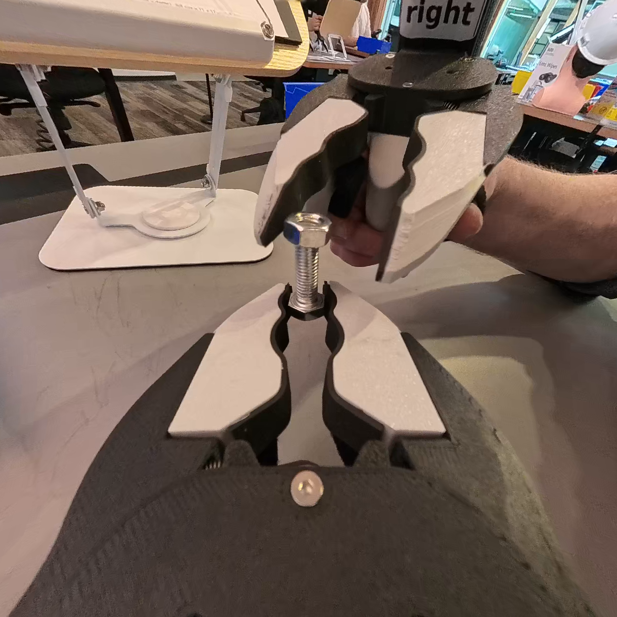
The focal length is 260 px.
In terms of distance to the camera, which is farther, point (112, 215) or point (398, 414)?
point (112, 215)

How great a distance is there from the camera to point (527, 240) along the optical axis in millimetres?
243

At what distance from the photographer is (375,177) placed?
153mm

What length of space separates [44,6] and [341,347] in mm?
238

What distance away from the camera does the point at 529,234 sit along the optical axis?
237 millimetres

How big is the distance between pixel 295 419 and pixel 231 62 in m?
0.29

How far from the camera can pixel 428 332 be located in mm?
257

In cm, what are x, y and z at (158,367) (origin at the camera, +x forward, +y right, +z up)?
(19.6, -11.3, -4.5)

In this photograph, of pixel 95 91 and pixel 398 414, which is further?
pixel 95 91

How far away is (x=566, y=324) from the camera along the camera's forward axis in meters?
0.29

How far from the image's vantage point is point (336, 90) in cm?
13.7

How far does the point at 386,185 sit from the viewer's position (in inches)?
6.00

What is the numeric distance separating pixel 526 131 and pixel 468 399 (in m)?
1.90

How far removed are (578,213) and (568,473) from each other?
0.21 meters

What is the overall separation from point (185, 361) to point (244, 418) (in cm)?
3.0

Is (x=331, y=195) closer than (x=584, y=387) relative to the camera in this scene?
Yes

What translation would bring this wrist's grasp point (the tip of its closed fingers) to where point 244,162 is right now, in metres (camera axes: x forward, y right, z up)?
(0.324, -0.116, 0.253)

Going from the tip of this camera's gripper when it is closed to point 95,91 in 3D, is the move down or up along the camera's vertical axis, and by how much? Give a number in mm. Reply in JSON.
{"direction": "up", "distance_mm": 1111}

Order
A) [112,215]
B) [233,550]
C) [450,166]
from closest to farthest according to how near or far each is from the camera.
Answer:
[233,550] → [450,166] → [112,215]

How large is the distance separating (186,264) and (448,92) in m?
0.25

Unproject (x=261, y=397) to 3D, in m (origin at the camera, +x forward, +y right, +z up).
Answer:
(0.070, -0.013, -0.024)

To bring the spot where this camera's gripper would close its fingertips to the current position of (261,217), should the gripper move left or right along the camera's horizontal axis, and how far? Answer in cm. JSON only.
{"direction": "left", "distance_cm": 1.7}

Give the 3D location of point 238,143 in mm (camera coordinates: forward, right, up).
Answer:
(524, -142, 334)

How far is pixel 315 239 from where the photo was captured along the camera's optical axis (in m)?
0.09

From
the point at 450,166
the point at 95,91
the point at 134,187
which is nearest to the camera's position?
the point at 450,166

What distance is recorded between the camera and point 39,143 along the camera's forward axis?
75.45 inches

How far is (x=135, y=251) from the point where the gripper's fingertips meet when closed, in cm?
22.7
